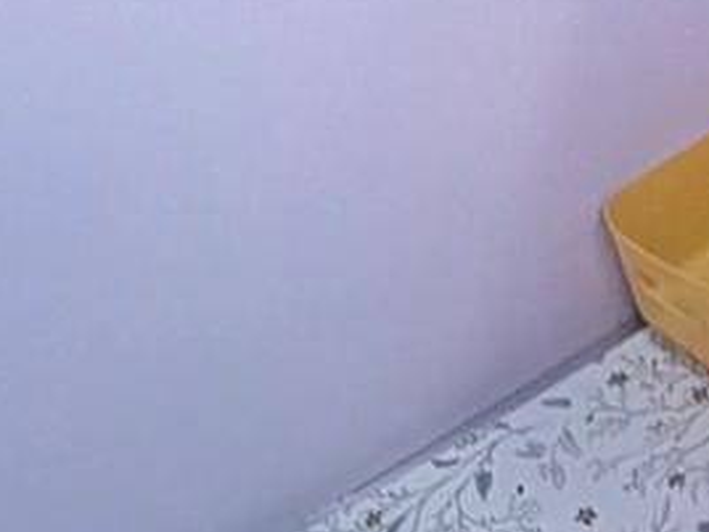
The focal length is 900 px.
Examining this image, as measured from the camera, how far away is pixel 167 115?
0.581 metres

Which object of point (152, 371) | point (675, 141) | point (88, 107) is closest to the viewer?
point (88, 107)

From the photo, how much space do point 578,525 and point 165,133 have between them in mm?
403

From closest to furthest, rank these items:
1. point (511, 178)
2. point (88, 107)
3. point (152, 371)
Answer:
point (88, 107), point (152, 371), point (511, 178)

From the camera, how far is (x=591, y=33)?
68.8cm

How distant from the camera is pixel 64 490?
650 millimetres

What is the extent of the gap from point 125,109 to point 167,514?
0.328 meters

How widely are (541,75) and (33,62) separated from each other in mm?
377

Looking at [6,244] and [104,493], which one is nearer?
[6,244]

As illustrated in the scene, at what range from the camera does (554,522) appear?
0.642 metres

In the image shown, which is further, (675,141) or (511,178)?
(675,141)

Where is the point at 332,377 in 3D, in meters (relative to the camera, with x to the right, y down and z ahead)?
(-0.017, 0.087, 0.706)

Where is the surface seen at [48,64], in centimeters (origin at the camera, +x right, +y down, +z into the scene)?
(-18.9, -12.9, 53.7)

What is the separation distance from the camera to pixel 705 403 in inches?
26.84

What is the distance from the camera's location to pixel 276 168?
24.60 inches

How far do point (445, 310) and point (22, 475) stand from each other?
1.170 ft

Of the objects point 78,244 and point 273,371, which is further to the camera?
point 273,371

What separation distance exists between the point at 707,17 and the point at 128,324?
546 mm

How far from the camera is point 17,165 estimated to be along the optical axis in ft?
1.809

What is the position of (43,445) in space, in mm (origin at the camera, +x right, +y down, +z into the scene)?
(-229, 132, 629)

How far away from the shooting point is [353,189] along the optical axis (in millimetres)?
655

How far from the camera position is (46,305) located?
1.945ft

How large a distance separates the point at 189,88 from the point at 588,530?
417 mm
